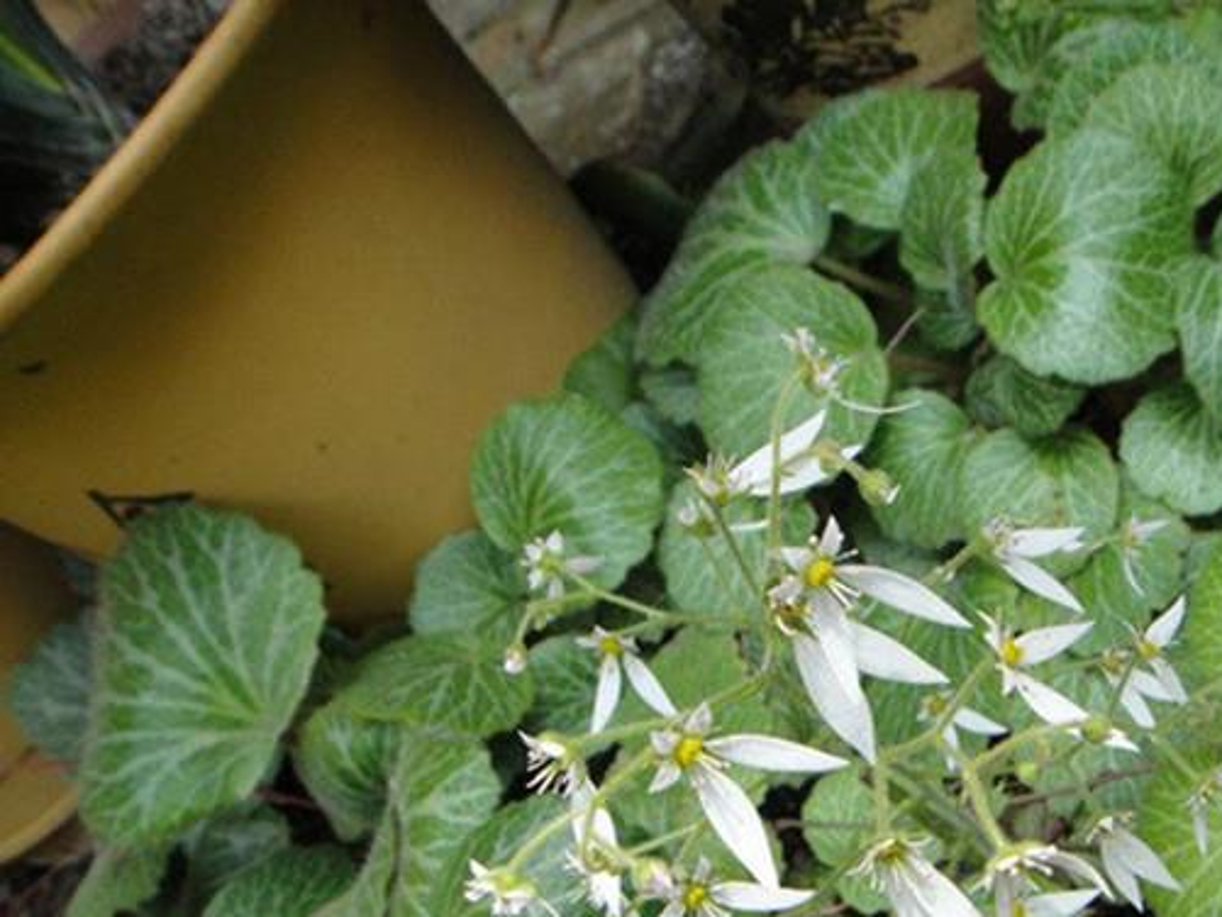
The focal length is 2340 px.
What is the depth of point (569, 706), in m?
0.38
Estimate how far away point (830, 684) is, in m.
0.25
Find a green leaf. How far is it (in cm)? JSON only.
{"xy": [193, 669], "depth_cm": 39.3}
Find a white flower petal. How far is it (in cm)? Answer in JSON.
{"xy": [903, 593], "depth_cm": 25.1}
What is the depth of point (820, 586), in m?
0.25
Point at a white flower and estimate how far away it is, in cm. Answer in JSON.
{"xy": [847, 635], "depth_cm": 24.9}
